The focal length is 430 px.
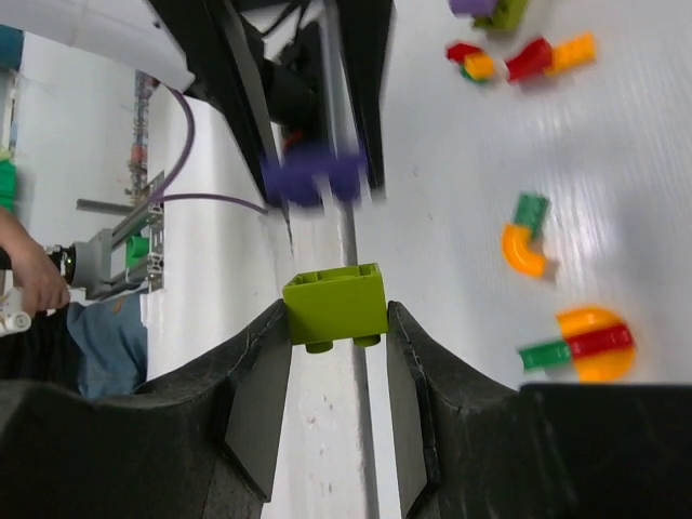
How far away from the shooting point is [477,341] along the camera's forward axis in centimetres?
32.6

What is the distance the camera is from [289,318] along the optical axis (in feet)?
0.435

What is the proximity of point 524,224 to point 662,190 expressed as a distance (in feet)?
0.265

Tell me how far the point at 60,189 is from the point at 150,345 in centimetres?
172.5

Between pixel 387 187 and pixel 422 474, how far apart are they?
361mm

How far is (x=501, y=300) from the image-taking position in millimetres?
316

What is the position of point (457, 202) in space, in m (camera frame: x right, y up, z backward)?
(0.085, 0.045, -0.351)

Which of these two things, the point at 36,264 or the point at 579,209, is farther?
the point at 36,264

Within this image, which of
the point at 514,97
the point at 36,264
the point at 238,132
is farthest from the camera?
the point at 36,264

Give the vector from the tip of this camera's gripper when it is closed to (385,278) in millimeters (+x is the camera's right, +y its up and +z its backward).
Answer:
(35, -1, -252)

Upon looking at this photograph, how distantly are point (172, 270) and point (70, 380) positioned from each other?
403 millimetres

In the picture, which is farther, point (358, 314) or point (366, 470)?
point (366, 470)

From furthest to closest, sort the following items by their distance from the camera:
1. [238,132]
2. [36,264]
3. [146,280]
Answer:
[146,280] → [36,264] → [238,132]

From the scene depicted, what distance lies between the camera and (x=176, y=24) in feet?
0.369

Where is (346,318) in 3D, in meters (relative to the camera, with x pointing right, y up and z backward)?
(-0.002, -0.019, -0.132)

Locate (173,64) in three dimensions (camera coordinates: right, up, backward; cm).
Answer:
(-16.2, 17.3, -37.7)

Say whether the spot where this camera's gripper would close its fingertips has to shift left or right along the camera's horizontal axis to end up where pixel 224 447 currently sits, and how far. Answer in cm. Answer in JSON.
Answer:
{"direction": "left", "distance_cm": 1.7}

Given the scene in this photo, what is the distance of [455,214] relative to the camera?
350 mm

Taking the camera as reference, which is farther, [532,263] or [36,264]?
[36,264]

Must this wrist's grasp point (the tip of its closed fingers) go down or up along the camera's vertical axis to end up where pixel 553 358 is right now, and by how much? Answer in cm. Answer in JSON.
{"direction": "down", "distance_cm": 4.4}

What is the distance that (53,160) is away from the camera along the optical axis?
2.126 m

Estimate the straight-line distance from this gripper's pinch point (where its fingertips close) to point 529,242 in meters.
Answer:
0.199

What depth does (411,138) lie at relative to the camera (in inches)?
15.47

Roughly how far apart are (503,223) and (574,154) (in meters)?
0.067

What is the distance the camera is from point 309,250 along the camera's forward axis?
0.482m

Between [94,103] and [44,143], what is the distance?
0.327 m

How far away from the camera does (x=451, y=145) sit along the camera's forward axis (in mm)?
360
